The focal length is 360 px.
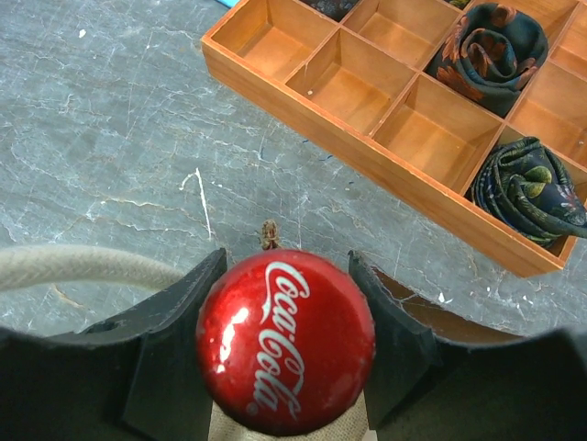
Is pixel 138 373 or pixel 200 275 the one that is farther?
pixel 200 275

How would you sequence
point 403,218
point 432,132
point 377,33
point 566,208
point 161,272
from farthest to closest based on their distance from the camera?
point 377,33
point 432,132
point 403,218
point 161,272
point 566,208

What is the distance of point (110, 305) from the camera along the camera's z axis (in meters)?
0.287

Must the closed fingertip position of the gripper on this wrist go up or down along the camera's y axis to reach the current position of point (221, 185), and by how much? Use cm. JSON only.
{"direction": "up", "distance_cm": 5.0}

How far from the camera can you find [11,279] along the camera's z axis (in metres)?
0.288

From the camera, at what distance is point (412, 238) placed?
31.3cm

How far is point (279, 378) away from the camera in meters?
0.088

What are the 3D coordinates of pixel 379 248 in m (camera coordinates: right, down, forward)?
(0.074, 0.023, 0.309)

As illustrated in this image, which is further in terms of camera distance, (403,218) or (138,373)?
(403,218)

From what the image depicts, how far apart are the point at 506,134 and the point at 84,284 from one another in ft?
1.228

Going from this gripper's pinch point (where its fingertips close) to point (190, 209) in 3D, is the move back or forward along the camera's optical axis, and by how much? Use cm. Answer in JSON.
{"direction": "forward", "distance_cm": 16.4}

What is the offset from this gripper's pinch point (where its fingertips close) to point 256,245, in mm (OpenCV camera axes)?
(-30, 4, 157)

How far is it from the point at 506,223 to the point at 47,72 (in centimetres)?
44.1

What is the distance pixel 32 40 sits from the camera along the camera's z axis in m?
0.362

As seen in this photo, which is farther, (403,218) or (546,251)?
(403,218)

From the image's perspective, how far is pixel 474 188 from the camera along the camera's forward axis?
28.7cm

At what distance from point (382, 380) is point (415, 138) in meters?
0.285

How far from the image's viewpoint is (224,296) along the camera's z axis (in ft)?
0.316

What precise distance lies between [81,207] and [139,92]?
0.124 metres

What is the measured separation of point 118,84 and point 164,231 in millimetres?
161

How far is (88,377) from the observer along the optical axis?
0.165ft

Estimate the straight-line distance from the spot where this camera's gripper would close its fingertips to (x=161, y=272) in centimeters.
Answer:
18.3

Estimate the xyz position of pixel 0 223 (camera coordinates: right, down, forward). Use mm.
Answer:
(-251, 2, 304)

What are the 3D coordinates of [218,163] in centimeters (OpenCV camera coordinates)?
(-6.8, -5.3, 32.8)

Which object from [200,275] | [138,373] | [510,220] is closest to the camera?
[138,373]

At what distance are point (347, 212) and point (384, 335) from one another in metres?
0.227

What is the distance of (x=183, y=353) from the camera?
8.7 cm
